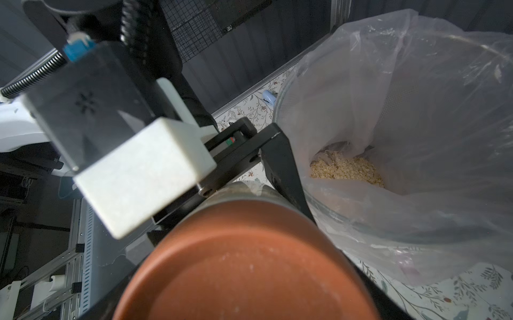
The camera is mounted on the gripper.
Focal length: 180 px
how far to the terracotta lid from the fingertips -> 0.050 metres.
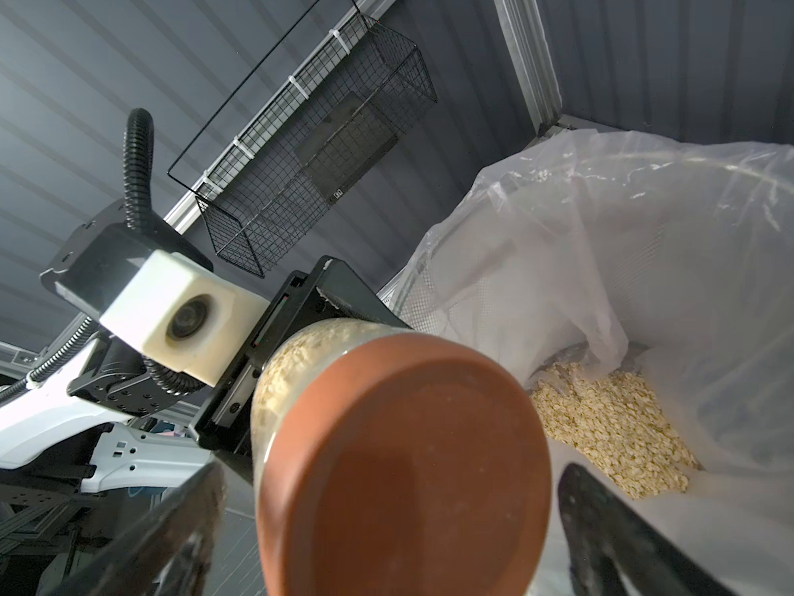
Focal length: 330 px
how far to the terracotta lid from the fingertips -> 0.026 metres.
